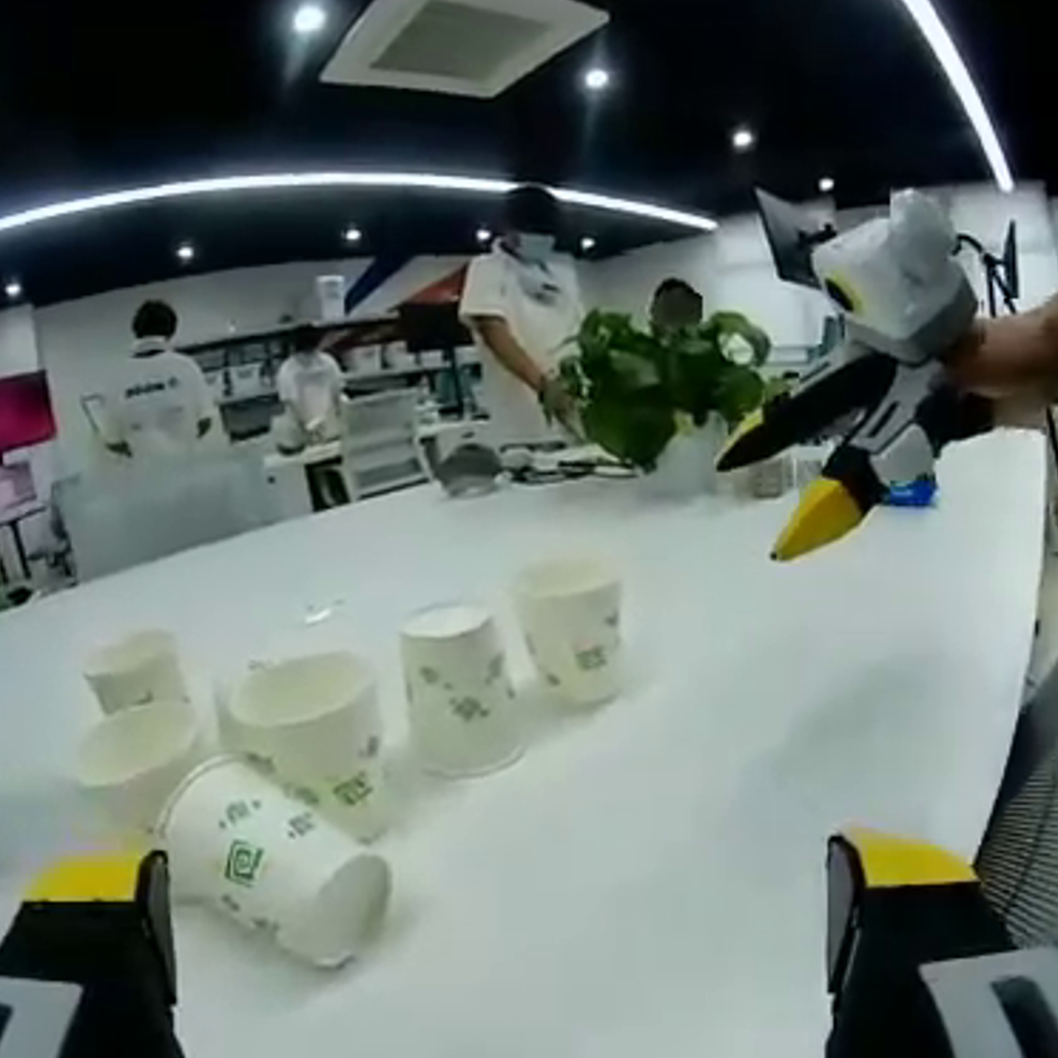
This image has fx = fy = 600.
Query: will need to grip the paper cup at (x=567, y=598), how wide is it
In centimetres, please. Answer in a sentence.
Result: It's about 5.8 cm across.
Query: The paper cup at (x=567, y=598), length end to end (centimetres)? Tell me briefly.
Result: Probably 9.4 cm.
